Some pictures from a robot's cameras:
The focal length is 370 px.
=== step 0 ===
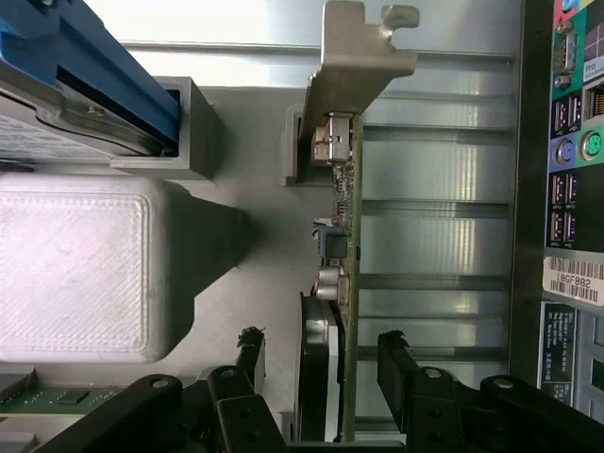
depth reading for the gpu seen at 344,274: 11.8 centimetres
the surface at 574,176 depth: 16.7 centimetres
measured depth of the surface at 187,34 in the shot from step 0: 19.5 centimetres
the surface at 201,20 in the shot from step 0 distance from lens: 19.5 centimetres
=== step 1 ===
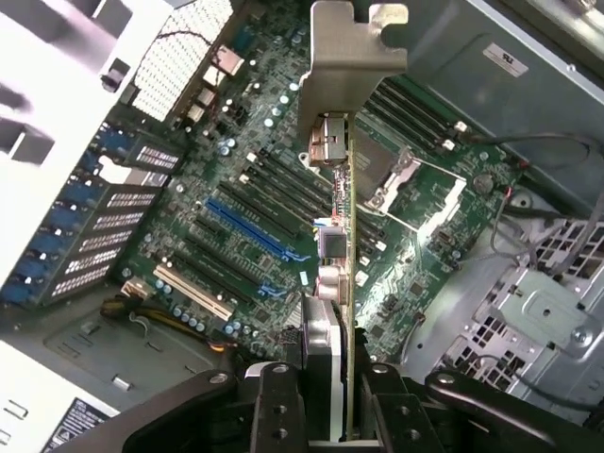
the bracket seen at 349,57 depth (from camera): 9.0 centimetres
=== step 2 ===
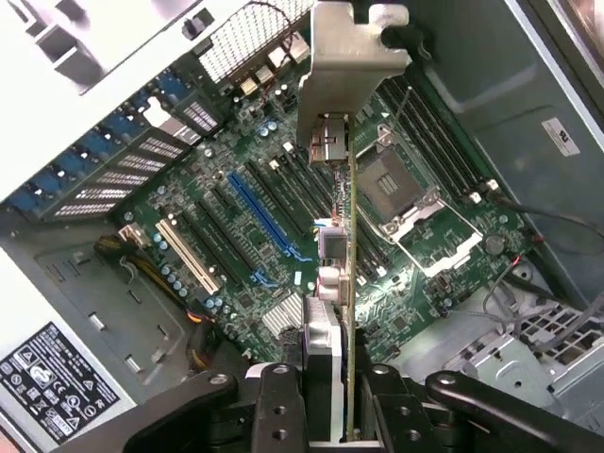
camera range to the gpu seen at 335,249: 13.8 centimetres
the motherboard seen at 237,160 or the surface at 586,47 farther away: the motherboard seen at 237,160
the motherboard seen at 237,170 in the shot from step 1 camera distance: 36.3 centimetres
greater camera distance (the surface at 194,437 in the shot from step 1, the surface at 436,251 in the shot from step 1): the surface at 436,251 in the shot from step 1
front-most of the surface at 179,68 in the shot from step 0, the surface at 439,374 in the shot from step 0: the surface at 439,374 in the shot from step 0
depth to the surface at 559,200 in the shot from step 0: 17.7 centimetres
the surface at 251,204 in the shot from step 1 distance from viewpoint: 36.0 centimetres
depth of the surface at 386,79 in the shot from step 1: 35.7 centimetres
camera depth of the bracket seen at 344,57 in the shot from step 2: 9.1 centimetres
